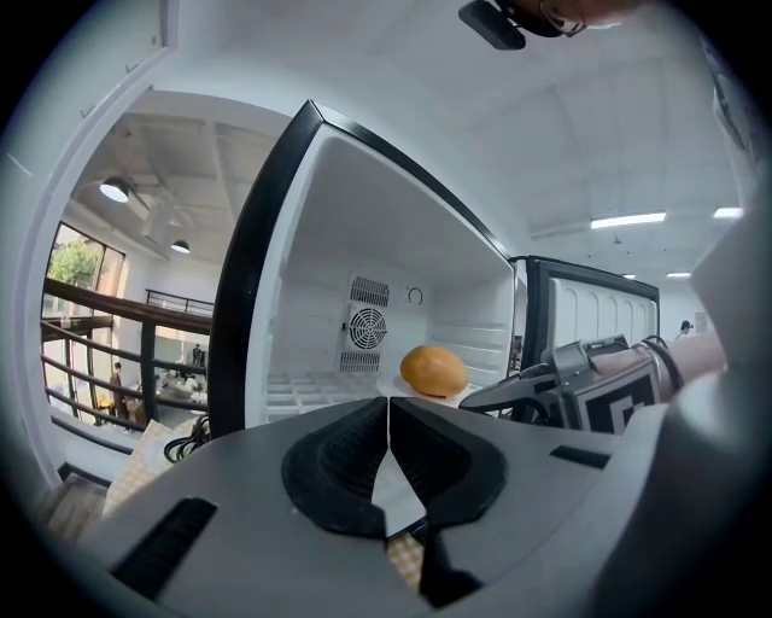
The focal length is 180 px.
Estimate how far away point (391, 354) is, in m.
0.40
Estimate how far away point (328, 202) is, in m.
0.18
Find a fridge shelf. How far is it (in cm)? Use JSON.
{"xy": [308, 390], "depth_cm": 21.1}
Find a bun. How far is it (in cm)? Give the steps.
Pixel: (433, 371)
Edge pixels: (401, 371), (466, 371)
Apparent span = 466 − 401 = 65 px
Actual span ≈ 9.2 cm
Depth = focal length × actual span / apparent span = 180 × 9.2 / 65 = 25.5 cm
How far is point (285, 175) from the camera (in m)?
0.09
